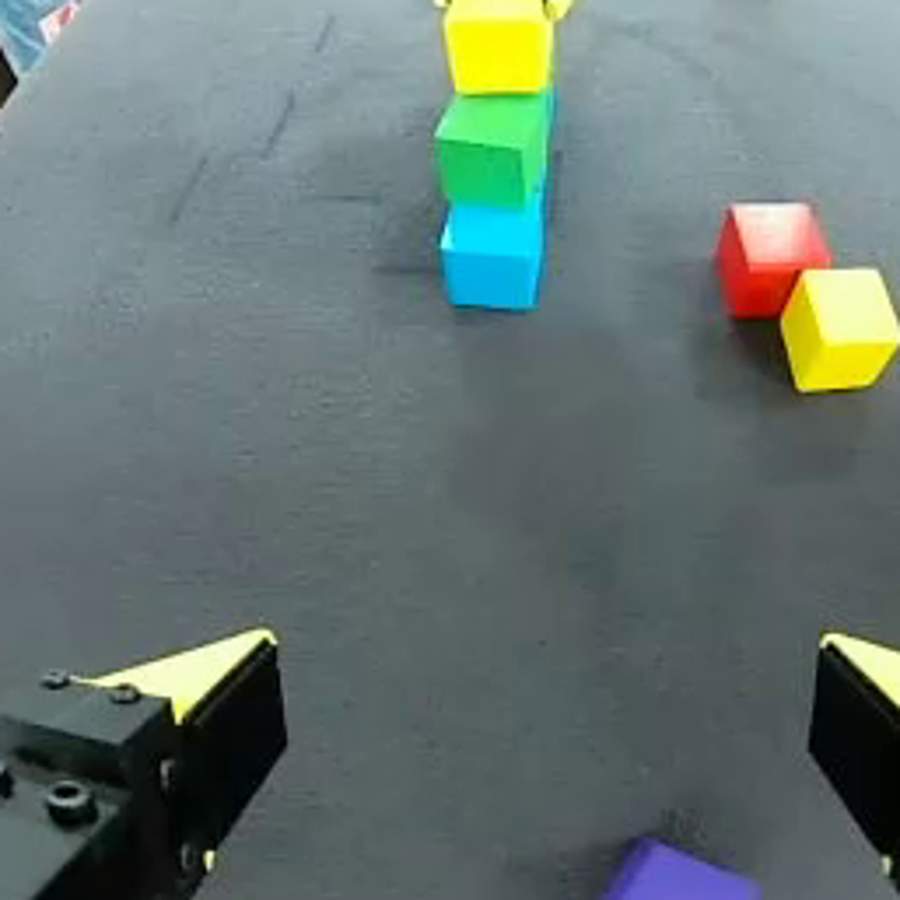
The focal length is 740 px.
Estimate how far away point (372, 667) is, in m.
0.199
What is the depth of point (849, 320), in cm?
22.3
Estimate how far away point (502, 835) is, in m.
0.174
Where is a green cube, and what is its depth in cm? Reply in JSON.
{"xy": [492, 141], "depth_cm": 22.3}
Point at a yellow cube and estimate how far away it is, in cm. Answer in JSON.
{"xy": [842, 327], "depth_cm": 22.2}
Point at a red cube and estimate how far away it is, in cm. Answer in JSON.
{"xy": [772, 239], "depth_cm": 24.1}
